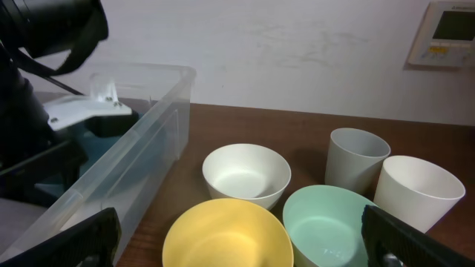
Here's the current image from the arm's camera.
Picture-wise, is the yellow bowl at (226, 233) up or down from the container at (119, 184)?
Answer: down
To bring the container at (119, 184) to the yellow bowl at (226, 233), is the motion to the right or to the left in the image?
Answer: right
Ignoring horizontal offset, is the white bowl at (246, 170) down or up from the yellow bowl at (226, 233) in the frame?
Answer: up
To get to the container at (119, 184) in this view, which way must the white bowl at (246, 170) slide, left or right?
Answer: left
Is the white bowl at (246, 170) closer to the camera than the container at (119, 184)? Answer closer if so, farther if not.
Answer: farther
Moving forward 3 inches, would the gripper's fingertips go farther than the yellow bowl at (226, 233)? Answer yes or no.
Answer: no
